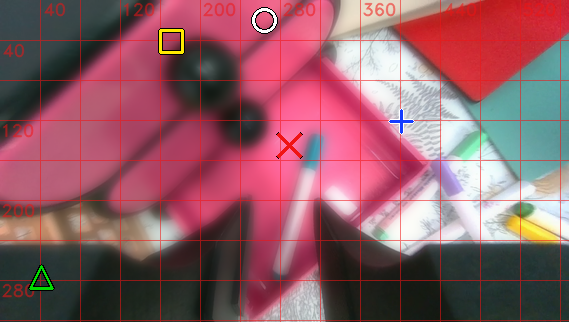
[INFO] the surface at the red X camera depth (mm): 250
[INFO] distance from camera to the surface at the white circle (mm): 134
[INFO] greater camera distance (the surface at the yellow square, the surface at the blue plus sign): surface at the blue plus sign
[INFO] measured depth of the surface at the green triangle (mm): 32
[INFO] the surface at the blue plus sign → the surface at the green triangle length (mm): 264
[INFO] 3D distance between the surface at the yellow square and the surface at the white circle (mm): 49
